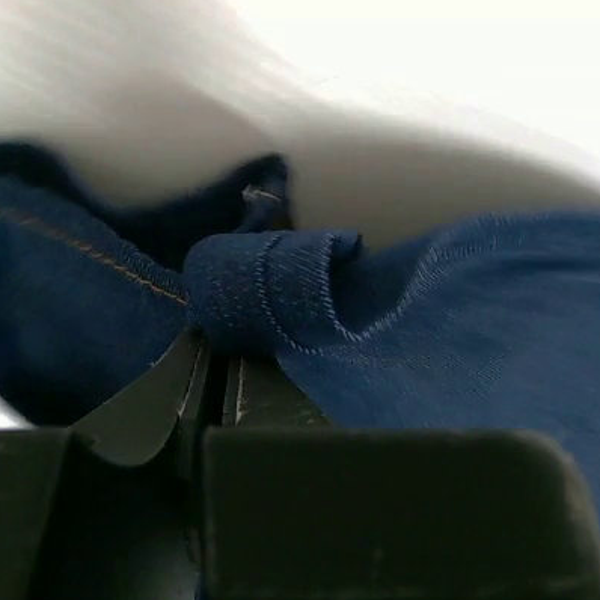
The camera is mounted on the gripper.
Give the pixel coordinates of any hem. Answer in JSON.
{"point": [269, 293]}
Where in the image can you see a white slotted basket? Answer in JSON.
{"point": null}
